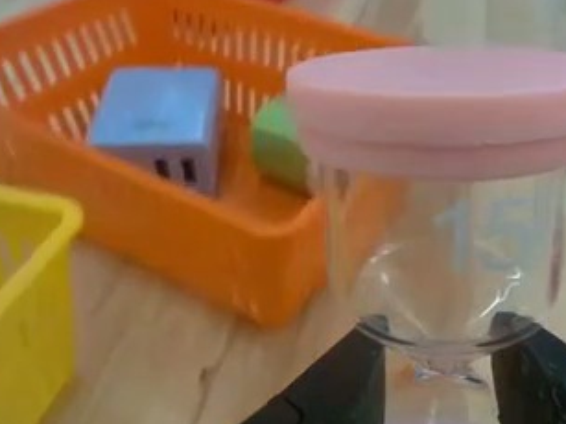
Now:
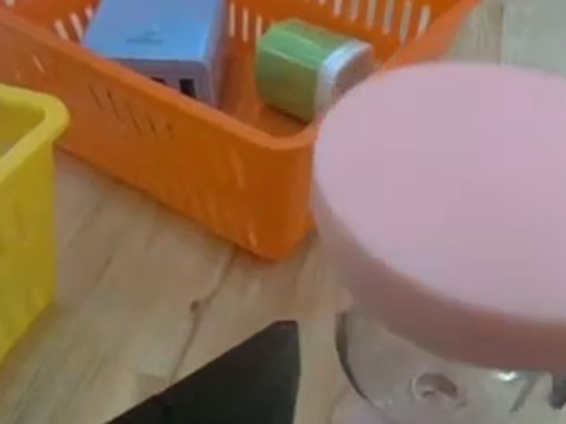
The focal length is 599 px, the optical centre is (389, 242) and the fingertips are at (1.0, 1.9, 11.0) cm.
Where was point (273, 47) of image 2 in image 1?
[267, 123]
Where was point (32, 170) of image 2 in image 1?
[54, 269]
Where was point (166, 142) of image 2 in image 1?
[171, 228]
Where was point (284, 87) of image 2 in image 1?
[279, 160]
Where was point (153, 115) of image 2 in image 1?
[158, 205]
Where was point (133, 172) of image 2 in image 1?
[141, 252]
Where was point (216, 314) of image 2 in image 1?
[224, 381]
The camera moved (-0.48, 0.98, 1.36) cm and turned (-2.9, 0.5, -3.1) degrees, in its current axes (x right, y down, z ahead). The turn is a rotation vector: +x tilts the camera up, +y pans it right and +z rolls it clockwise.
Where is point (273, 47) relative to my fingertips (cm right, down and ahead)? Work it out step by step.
Same point in image 1: (267, 123)
Lens distortion: small
With the camera's turn undone = (267, 123) rotated by (2.9, -0.5, 3.1) degrees = (268, 84)
Disparity in y = 84 - 47 = 37 px
Pixels from centre = 84 - 242 = -158 px
Depth = (focal length × move down - pixels from centre × move ahead) / disparity = (599 × 0.98 - (-158) × 1.36) / 37 = (587.02 - (-214.88)) / 37 = 801.9 / 37 = 21.7 cm
Right of the camera = (x - centre x) × depth / focal length = (273 - 389) × 21.7 / 599 = -4.2 cm
Down from the camera = (y - centre y) × depth / focal length = (47 - 242) × 21.7 / 599 = -7.1 cm
From the fingertips = (right, down, depth) - fingertips = (-4.2, -7.1, 21.7) - (1.0, 1.9, 11.0) = (-5.2, -9.0, 10.7) cm
Would closing now pinch that exact spot? no
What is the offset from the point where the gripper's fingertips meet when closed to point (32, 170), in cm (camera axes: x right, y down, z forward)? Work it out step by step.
Same point in image 1: (54, 269)
Lens distortion: small
With the camera's turn undone = (54, 269) rotated by (2.9, -0.5, 3.1) degrees = (47, 220)
Disparity in y = 220 - 170 = 50 px
Pixels from centre = 220 - 242 = -22 px
Depth = (focal length × move down - pixels from centre × move ahead) / disparity = (599 × 0.98 - (-22) × 1.36) / 50 = (587.02 - (-29.92)) / 50 = 616.94 / 50 = 12.3 cm
Right of the camera = (x - centre x) × depth / focal length = (32 - 389) × 12.3 / 599 = -7.3 cm
Down from the camera = (y - centre y) × depth / focal length = (170 - 242) × 12.3 / 599 = -1.5 cm
From the fingertips = (right, down, depth) - fingertips = (-7.3, -1.5, 12.3) - (1.0, 1.9, 11.0) = (-8.3, -3.4, 1.3) cm
Would closing now pinch that exact spot? no
